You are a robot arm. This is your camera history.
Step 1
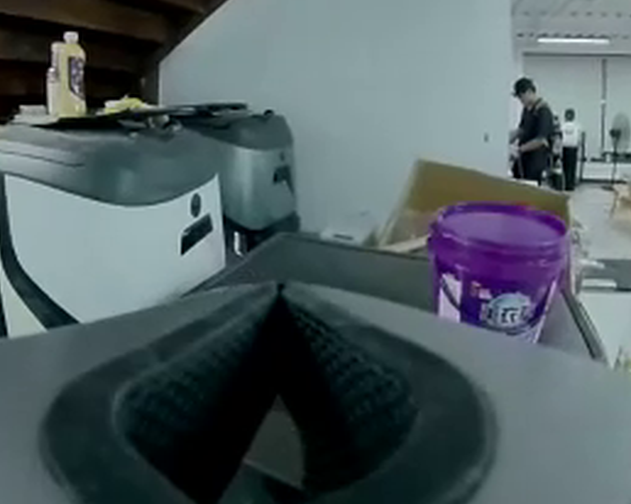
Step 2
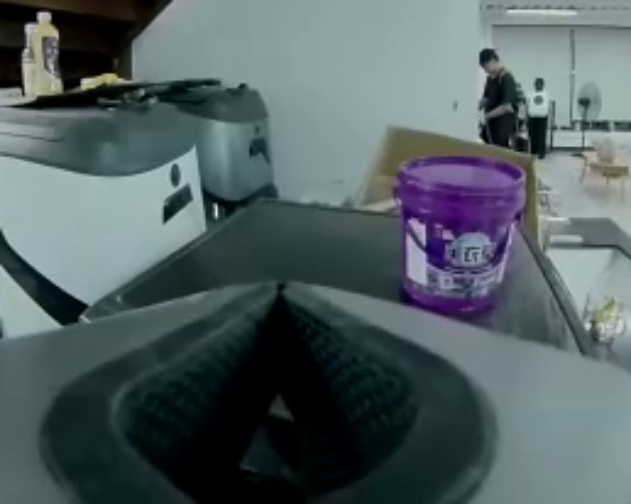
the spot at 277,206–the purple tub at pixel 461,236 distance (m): 0.48
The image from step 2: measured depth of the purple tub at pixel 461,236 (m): 0.44
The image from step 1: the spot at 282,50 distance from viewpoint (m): 1.53
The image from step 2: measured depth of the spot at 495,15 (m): 4.13
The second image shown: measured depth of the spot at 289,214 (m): 0.79
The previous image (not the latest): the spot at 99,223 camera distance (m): 0.58
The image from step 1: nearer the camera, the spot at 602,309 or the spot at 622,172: spot at 602,309
